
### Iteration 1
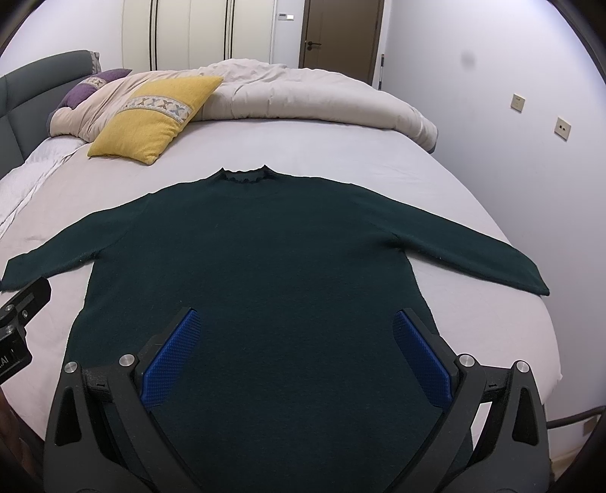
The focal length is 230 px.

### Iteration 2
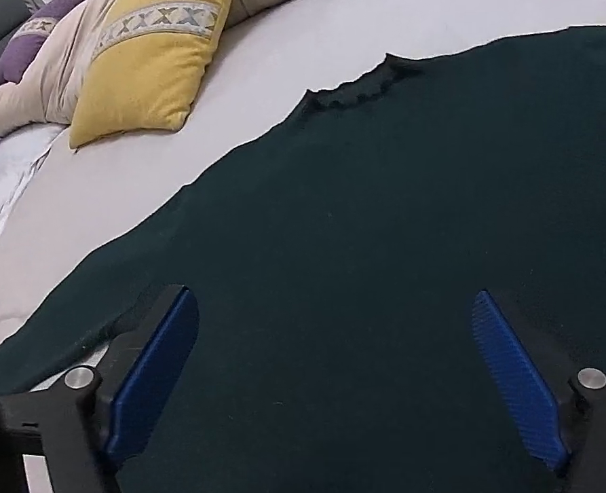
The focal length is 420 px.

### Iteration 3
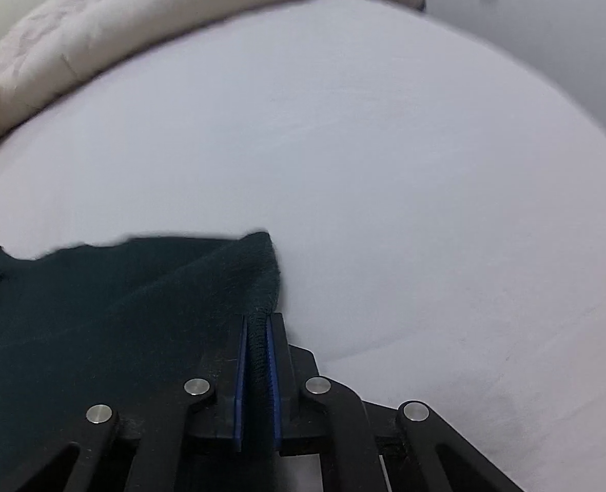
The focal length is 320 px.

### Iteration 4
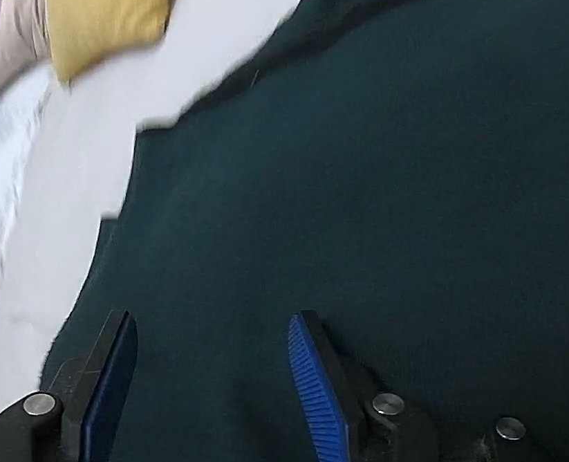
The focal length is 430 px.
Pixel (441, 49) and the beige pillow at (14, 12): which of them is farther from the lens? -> the beige pillow at (14, 12)
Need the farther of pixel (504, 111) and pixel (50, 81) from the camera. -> pixel (50, 81)
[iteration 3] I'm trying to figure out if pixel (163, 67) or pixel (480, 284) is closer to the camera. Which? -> pixel (480, 284)
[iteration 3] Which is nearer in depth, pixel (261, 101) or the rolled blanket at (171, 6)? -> pixel (261, 101)
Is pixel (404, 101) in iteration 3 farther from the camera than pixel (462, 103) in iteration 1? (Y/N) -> N
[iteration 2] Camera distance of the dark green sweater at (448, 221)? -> 0.27 meters
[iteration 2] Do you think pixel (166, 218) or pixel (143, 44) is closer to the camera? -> pixel (166, 218)
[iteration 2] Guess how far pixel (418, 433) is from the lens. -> 0.21 meters
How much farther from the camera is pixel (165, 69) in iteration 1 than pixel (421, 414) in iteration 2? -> 1.39 meters
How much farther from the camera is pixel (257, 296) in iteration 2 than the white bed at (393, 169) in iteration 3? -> 0.14 meters
